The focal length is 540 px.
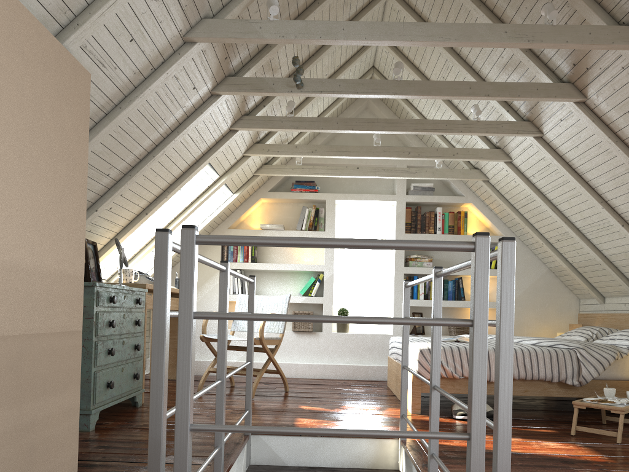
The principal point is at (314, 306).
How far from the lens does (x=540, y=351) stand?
347cm

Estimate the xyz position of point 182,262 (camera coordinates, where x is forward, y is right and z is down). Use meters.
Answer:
(1.19, -0.29, -0.10)

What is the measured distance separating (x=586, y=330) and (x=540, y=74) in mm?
2198

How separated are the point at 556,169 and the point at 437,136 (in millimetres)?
1343

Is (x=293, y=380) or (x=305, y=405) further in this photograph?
(x=293, y=380)

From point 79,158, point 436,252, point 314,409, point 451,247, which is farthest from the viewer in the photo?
point 436,252

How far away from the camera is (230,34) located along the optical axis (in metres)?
2.45

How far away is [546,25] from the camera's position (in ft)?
7.95

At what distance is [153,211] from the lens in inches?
147

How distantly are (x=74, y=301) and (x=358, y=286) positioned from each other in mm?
3956

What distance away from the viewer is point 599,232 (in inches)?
158

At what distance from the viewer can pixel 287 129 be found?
365 cm

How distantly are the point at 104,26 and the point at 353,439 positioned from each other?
221cm

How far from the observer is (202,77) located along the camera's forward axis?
2874 mm

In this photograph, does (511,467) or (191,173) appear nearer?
(511,467)

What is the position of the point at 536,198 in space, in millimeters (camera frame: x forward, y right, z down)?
(4299, 1767, -860)

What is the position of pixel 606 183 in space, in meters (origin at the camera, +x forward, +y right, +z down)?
(3.48, 1.88, -0.79)

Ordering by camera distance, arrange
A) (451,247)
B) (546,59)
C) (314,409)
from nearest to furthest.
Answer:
(451,247)
(546,59)
(314,409)

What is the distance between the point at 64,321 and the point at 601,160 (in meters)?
3.16

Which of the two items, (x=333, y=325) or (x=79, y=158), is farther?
(x=333, y=325)

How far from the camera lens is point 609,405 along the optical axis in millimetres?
2896

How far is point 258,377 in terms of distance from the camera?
13.1 ft

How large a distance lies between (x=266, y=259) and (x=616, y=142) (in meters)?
3.38
